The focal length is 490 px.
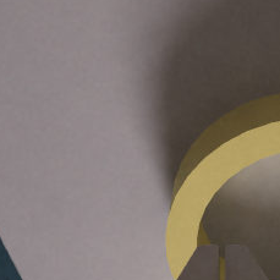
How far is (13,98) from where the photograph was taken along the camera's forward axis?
0.187m

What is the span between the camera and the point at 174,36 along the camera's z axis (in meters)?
0.167

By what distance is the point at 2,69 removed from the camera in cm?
18.3

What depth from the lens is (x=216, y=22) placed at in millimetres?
163

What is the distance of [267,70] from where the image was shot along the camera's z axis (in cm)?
16.7

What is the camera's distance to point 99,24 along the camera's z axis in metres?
0.170

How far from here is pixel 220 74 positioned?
170 mm

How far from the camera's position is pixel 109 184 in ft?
0.645
